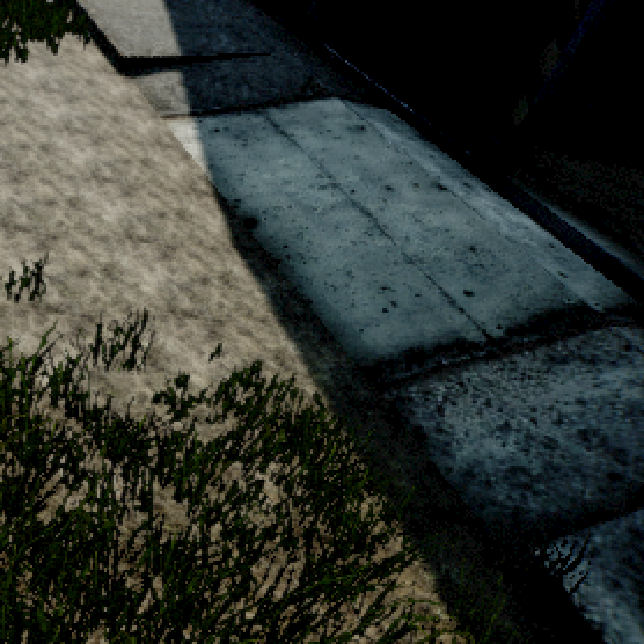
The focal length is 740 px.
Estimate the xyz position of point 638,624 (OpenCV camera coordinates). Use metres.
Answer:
(1.64, 1.61, 4.14)

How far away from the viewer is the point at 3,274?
4.72m

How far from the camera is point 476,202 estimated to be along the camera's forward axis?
7898 millimetres

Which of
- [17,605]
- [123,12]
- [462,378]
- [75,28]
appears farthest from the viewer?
[123,12]

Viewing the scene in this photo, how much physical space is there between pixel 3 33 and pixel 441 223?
522 cm

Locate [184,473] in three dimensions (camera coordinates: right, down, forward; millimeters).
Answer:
(-695, 755, 3583)

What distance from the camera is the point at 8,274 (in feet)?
15.6

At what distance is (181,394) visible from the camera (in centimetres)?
426

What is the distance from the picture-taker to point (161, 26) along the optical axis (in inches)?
404

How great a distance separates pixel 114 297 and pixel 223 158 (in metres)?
3.21

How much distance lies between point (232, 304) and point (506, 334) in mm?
2205

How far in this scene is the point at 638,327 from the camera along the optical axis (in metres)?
6.67

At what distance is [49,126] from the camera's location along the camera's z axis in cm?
699

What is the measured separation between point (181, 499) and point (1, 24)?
278 inches

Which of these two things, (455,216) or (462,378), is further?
(455,216)

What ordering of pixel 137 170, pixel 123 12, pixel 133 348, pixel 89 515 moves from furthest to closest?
pixel 123 12 → pixel 137 170 → pixel 133 348 → pixel 89 515

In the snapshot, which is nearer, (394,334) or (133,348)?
(133,348)

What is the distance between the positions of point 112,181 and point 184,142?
1.67 m

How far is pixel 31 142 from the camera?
653 cm

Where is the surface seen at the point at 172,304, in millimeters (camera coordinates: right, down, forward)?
(-1102, -122, 5283)

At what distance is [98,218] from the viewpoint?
19.3 ft

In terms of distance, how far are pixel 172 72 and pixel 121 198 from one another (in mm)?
3680

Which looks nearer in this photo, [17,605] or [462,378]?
[17,605]
